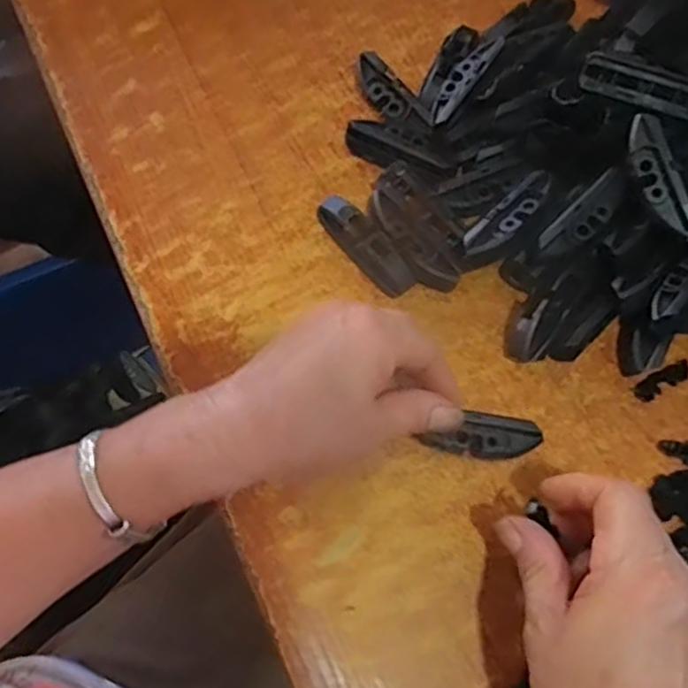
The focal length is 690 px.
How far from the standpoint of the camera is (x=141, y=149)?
43.0 cm

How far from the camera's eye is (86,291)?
862 mm

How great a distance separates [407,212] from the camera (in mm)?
409

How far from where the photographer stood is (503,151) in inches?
16.53

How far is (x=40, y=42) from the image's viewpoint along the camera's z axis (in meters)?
0.451

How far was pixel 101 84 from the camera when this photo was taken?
44.6 centimetres

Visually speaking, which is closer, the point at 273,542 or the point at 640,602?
the point at 640,602

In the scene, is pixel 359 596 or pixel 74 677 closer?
pixel 359 596

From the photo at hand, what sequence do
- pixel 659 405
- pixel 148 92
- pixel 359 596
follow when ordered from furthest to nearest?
pixel 148 92 > pixel 659 405 > pixel 359 596

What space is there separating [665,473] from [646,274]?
0.111 metres

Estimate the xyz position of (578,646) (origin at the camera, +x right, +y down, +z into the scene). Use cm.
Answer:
(9.0, 11.6, 26.5)

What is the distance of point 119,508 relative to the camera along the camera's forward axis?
282 millimetres

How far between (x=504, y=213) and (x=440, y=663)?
0.242m

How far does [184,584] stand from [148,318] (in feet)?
0.576

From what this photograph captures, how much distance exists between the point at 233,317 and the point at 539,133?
0.211 metres

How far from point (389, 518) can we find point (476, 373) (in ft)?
0.317

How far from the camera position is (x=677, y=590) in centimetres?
26.1

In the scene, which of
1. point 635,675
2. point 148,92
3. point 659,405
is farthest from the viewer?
point 148,92

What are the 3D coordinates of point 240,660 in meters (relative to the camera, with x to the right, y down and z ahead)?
(-0.062, 0.188, 0.412)

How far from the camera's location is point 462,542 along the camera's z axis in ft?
1.197

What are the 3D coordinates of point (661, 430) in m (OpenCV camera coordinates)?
(0.179, 0.049, 0.392)

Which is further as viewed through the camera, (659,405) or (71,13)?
(71,13)

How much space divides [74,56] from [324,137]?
0.172 meters
